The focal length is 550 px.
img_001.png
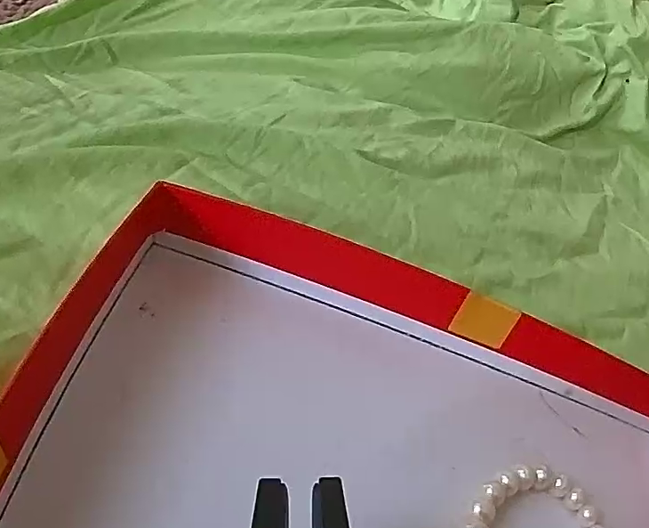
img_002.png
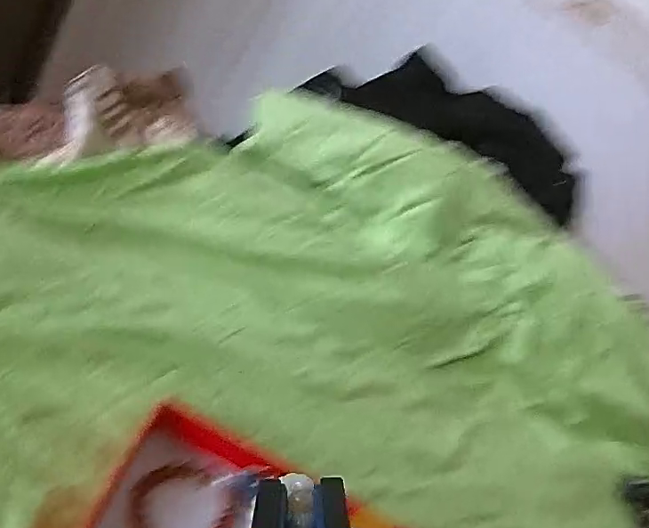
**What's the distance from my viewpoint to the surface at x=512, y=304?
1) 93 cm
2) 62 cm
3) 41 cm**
2

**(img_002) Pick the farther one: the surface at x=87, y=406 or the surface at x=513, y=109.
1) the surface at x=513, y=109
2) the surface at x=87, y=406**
1

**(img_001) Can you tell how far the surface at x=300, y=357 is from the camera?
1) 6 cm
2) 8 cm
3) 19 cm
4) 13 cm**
3

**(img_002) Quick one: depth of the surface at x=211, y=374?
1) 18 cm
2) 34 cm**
2

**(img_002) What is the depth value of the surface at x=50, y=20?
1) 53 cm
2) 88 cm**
2

